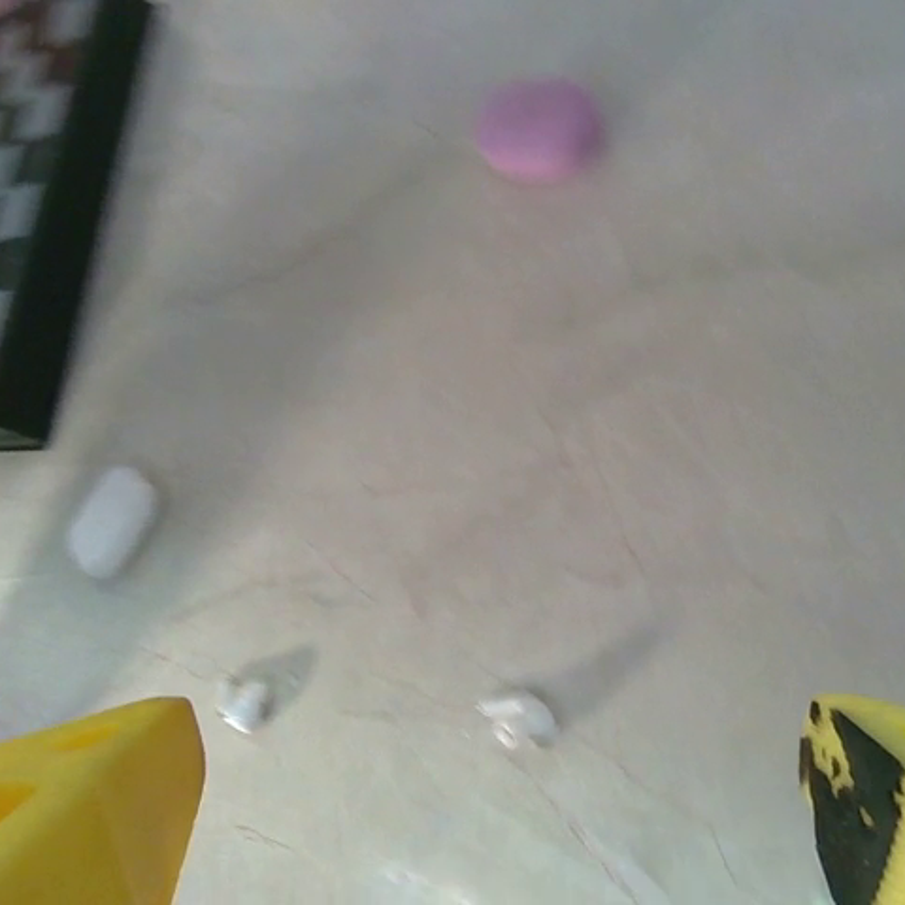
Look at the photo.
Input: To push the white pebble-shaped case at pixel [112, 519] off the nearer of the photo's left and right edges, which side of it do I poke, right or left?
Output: right
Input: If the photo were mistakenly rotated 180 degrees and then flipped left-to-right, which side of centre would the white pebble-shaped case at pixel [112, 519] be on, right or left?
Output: left
